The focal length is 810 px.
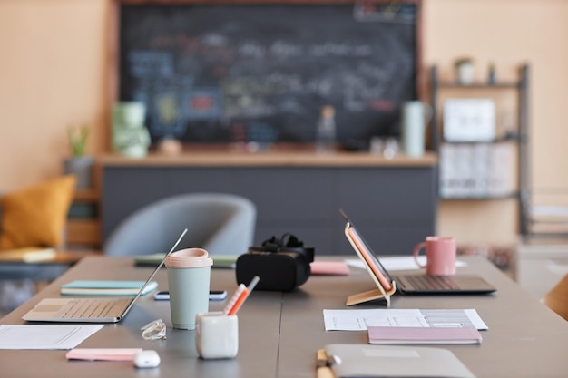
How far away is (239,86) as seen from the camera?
5.14m

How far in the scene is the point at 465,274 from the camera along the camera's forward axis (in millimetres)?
2170

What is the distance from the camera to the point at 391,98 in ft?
16.9

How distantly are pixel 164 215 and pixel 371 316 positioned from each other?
6.03 feet

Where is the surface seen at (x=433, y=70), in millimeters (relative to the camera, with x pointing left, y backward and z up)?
(-919, -4965, 732)

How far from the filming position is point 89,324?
162cm

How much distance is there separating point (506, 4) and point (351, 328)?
405cm

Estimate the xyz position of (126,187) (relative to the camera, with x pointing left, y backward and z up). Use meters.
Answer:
(0.92, -4.71, 0.01)

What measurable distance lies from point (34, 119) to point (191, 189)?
1233 millimetres

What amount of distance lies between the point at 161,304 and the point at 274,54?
351 cm

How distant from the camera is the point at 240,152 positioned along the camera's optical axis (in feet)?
16.5

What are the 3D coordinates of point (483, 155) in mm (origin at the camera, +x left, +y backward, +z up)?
(-1237, -5012, 209)

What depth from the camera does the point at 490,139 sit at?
16.5ft

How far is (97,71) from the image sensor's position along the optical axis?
5.16 m

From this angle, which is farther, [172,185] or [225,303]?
[172,185]

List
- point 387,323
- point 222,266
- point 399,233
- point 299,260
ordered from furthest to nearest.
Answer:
point 399,233
point 222,266
point 299,260
point 387,323

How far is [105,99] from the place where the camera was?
5.15 m

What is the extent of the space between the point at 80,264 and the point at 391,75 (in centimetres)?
313

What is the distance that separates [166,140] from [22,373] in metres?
3.86

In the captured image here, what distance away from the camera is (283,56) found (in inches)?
203

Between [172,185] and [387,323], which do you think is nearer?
[387,323]

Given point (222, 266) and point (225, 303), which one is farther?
point (222, 266)

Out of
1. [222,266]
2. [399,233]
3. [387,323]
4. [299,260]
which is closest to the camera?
[387,323]
